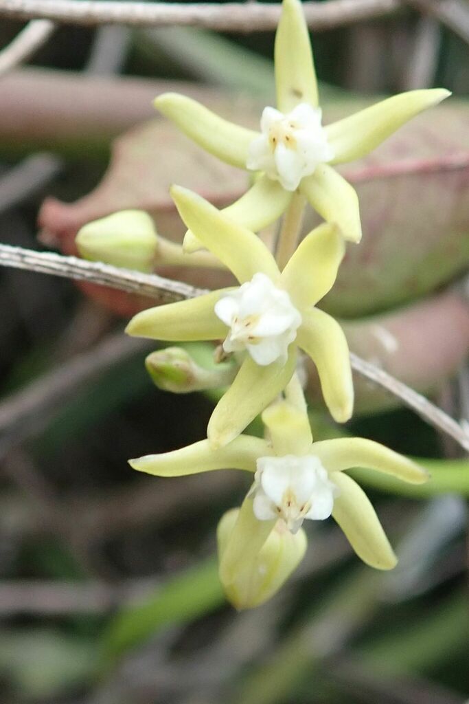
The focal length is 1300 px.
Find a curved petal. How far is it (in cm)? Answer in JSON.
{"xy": [204, 458], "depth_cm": 8.6}
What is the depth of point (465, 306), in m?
0.12
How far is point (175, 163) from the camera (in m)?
0.12
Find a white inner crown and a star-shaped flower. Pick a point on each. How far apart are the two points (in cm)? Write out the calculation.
White inner crown: pixel (259, 320), depth ≈ 8.3 cm
Star-shaped flower: pixel (294, 485), depth ≈ 8.7 cm
Gap across the image ≈ 1.1 cm
Depth gap = 8.7 - 8.3 = 0.4 cm
Straight-line distance = sqrt(gap across the image^2 + depth gap^2) = sqrt(1.1^2 + 0.4^2) = 1.2 cm
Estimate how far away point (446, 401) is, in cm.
12.7
